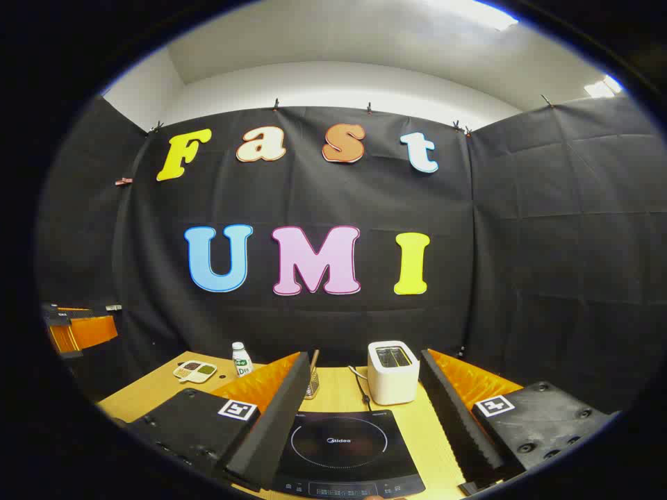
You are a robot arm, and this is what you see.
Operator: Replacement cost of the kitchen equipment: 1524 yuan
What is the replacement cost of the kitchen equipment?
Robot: The replacement cost of the kitchen equipment is 1524 yuan.
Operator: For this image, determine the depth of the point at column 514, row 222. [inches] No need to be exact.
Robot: 33
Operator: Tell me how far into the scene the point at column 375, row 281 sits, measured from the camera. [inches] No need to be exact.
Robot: 39
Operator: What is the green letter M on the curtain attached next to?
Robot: The M is pinkish purple, between U and I.
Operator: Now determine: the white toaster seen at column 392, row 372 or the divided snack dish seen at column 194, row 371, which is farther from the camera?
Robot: divided snack dish
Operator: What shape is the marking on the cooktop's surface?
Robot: A circle.
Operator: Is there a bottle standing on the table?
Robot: Yes, a small white bottle is standing on the table.
